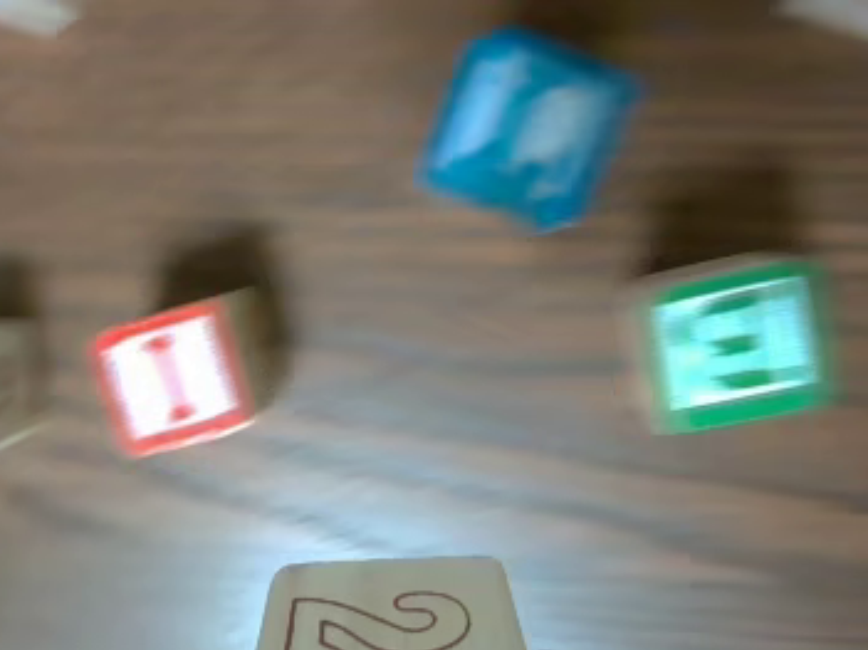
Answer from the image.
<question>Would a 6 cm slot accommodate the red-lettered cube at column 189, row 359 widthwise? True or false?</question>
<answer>true</answer>
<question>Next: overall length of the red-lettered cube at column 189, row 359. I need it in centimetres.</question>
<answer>4.3</answer>
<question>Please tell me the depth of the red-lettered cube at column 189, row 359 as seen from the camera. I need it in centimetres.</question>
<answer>18.0</answer>
